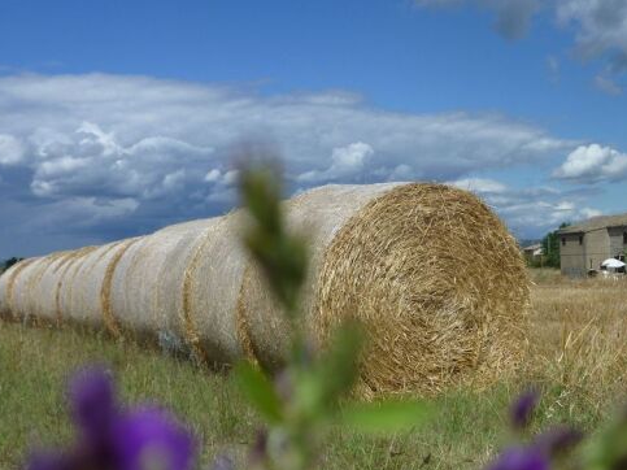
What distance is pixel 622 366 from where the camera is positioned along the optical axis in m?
5.80

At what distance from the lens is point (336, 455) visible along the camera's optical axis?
456cm

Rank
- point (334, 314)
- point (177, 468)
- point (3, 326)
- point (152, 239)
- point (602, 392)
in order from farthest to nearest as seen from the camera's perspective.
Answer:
point (3, 326), point (152, 239), point (334, 314), point (602, 392), point (177, 468)

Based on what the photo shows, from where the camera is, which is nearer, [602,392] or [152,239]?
[602,392]

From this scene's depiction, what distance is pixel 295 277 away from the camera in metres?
0.30

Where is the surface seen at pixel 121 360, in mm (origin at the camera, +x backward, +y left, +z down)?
(-8660, 1743, 1137)

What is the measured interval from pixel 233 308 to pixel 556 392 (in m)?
2.64

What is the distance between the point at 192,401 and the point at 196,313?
2137mm

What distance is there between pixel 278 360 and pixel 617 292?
13210mm

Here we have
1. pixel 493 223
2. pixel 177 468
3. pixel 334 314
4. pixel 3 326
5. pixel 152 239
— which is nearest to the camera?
pixel 177 468

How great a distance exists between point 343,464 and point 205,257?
4.13m

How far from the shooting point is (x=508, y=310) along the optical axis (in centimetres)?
797

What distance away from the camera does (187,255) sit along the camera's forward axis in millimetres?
8806

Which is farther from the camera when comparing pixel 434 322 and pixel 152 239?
pixel 152 239

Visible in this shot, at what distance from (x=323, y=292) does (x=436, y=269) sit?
1280 mm

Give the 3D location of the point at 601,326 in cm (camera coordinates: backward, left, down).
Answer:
(-777, -237, 75)

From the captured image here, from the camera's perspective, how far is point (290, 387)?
0.31m

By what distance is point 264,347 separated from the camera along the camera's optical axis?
703 cm

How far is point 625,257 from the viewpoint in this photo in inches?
2259

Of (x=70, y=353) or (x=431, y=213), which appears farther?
(x=70, y=353)

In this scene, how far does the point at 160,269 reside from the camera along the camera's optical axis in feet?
31.5

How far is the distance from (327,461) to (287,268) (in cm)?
423

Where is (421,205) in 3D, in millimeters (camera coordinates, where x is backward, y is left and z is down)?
(-7403, -841, -228)
